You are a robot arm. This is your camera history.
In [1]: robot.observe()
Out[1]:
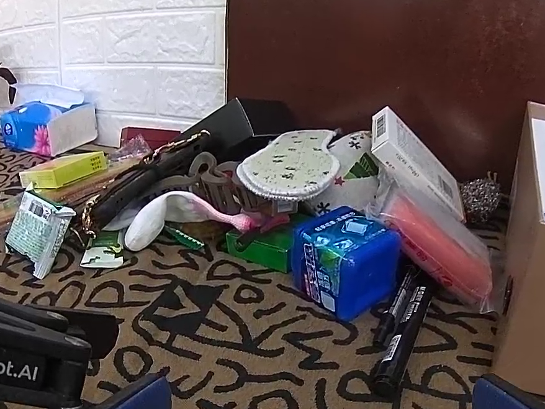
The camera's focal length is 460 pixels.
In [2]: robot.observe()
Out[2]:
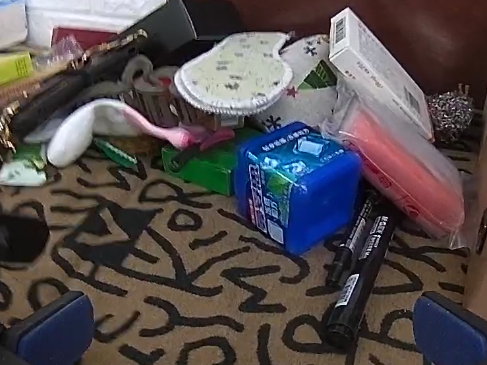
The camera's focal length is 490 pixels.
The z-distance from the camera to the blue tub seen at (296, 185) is ten inches.
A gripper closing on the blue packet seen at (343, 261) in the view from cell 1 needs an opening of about three inches.
